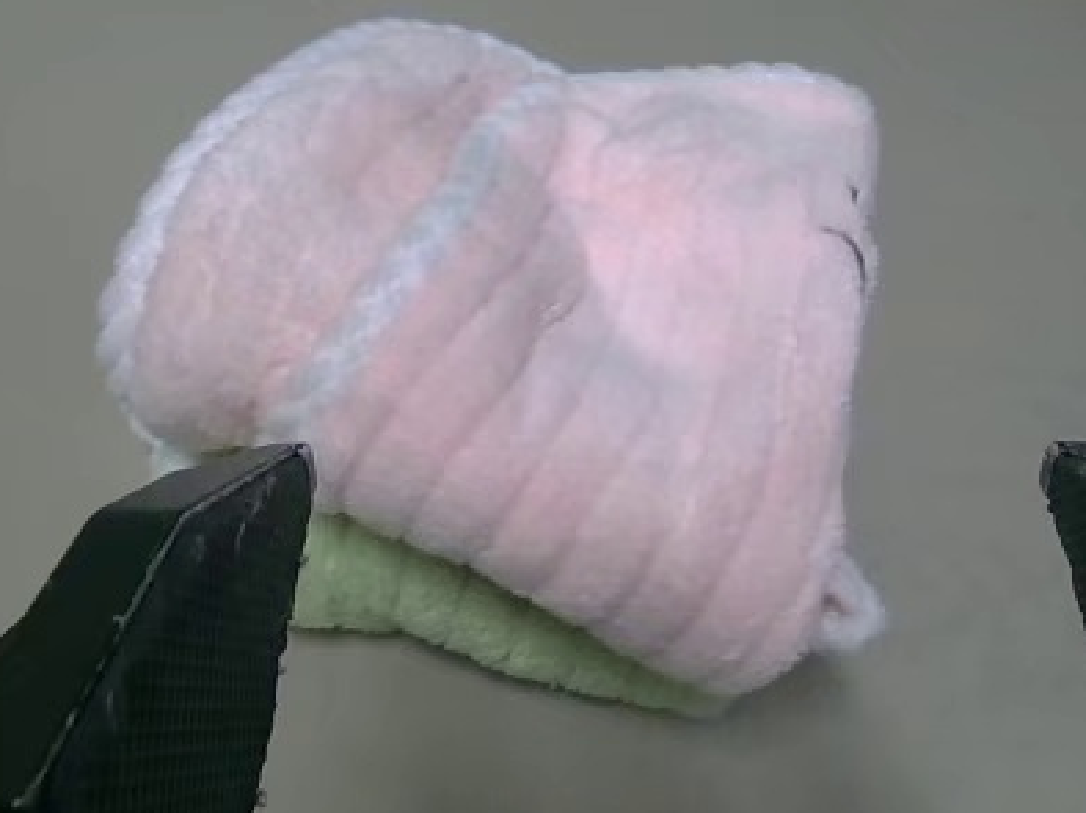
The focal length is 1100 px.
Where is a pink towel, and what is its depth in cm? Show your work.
Pixel: (525, 378)
Edge pixels: (104, 300), (851, 392)
Size in pixels = √((851 − 104)² + (392 − 300)²) = 753 px
Physical size ≈ 13.3 cm
Distance = focal length × physical size / size in pixels = 1100 × 13.3 / 753 = 19.4 cm
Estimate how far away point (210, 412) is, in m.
0.195
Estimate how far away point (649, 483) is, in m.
0.182
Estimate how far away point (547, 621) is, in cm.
21.8
